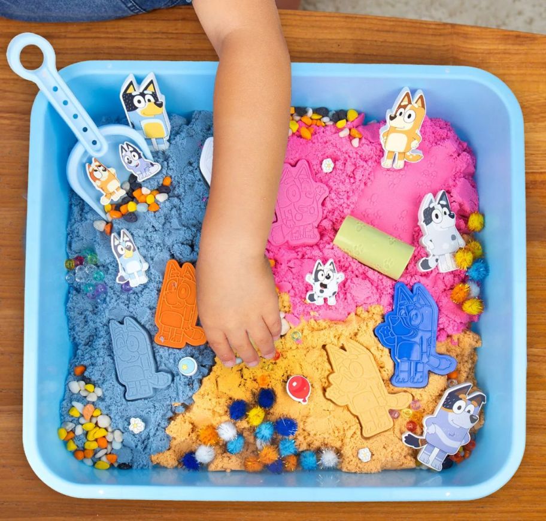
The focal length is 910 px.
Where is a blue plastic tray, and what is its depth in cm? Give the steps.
Position in the image: (310, 86)
Endpoints: (26, 316), (522, 251)
Span in the image = √((522 - 26)² + (316 - 251)²) = 500 px
Actual span ≈ 35.4 cm
Depth = focal length × actual span / span in the image = 910 × 35.4 / 500 = 64.4 cm
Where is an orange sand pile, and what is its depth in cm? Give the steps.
Position in the image: (319, 408)
Endpoints: (169, 425), (473, 367)
Span in the image = √((473 - 169)² + (425 - 367)²) = 309 px
Actual span ≈ 22.4 cm
Depth = focal length × actual span / span in the image = 910 × 22.4 / 309 = 66.0 cm
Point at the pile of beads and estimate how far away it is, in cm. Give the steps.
Position in the image: (90, 427)
Endpoints: (75, 367), (103, 469)
Span in the image = √((103 - 75)² + (469 - 367)²) = 106 px
Actual span ≈ 7.6 cm
Depth = focal length × actual span / span in the image = 910 × 7.6 / 106 = 65.2 cm
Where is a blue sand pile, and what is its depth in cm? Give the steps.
Position in the image: (142, 299)
Endpoints: (118, 462), (173, 117)
Span in the image = √((173 - 118)² + (462 - 117)²) = 349 px
Actual span ≈ 25.6 cm
Depth = focal length × actual span / span in the image = 910 × 25.6 / 349 = 66.8 cm
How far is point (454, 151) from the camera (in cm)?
68.8
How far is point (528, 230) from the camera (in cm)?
65.8
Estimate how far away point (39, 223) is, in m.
0.64
